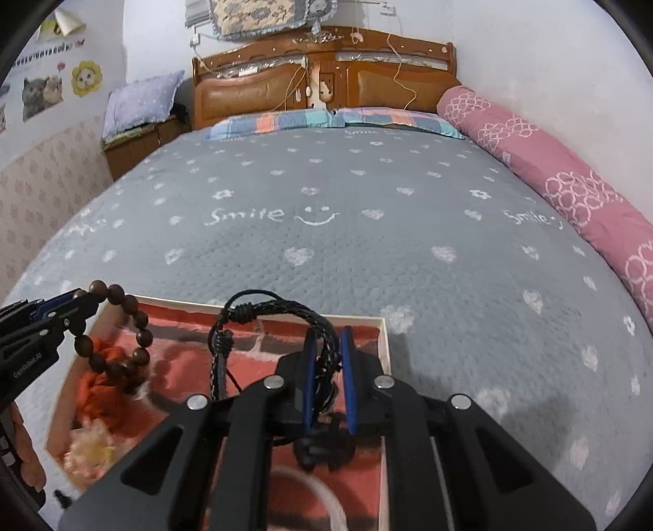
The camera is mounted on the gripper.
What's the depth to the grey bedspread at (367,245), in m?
0.355
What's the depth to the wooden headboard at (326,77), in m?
1.217
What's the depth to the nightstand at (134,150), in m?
1.182
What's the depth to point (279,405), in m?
0.068
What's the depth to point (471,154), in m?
0.791
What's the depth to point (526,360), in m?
0.194
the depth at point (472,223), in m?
0.400
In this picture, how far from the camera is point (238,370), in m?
0.211
